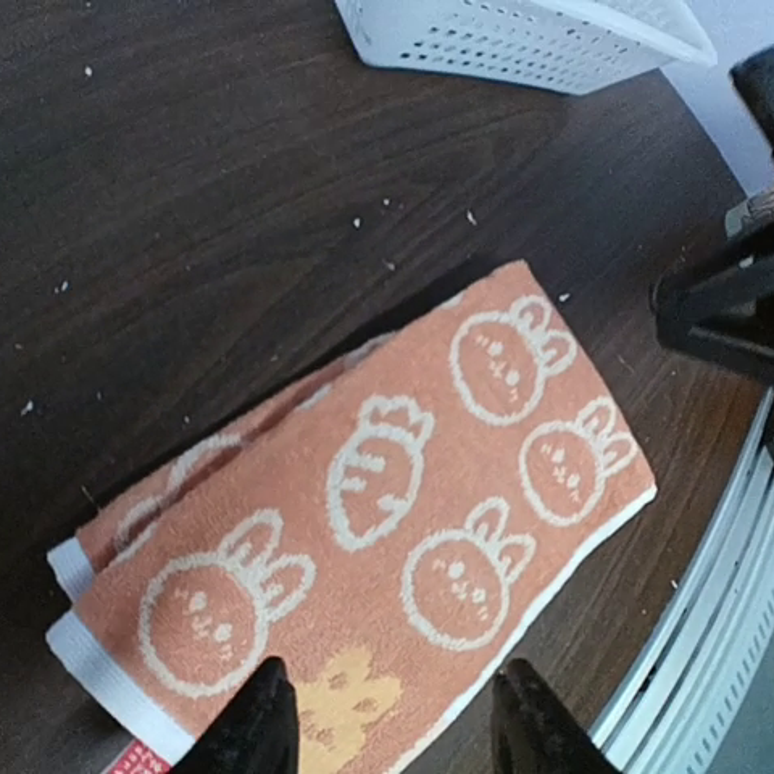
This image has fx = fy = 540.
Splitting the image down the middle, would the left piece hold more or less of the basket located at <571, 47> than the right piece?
less
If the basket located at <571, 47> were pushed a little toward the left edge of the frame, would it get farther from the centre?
no
